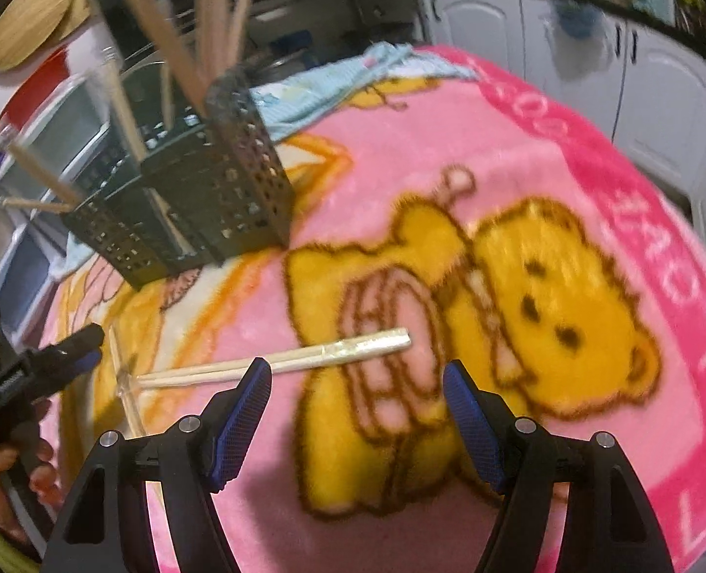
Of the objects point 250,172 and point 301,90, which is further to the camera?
point 301,90

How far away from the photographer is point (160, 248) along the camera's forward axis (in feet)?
0.664

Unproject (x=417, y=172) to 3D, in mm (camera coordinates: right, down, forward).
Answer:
(48, -86, 213)

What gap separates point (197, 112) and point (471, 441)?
0.610 feet

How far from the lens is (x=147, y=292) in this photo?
0.230m

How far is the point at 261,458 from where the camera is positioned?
13.1cm

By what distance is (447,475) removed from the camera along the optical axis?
0.354 ft

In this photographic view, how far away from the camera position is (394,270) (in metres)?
0.174

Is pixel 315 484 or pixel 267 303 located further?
pixel 267 303

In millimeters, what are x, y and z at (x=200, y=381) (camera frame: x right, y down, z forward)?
(-94, 59, 163)

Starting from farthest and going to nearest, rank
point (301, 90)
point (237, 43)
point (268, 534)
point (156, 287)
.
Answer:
point (301, 90) > point (156, 287) > point (237, 43) > point (268, 534)

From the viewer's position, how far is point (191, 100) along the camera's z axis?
11.3 cm

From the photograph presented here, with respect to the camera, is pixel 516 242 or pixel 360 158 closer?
pixel 516 242

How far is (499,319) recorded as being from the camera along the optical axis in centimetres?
14.1

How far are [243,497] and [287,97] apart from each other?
43.1 centimetres

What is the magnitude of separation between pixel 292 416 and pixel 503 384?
4.12 inches

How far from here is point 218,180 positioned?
6.25 inches

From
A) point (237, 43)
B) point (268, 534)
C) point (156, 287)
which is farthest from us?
point (156, 287)

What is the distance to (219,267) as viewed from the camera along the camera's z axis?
8.51 inches

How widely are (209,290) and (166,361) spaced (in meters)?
0.062

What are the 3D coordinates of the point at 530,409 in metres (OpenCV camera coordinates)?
(0.081, 0.056, 0.112)

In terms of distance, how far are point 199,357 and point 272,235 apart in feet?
0.316

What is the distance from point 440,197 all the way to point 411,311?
0.084 metres
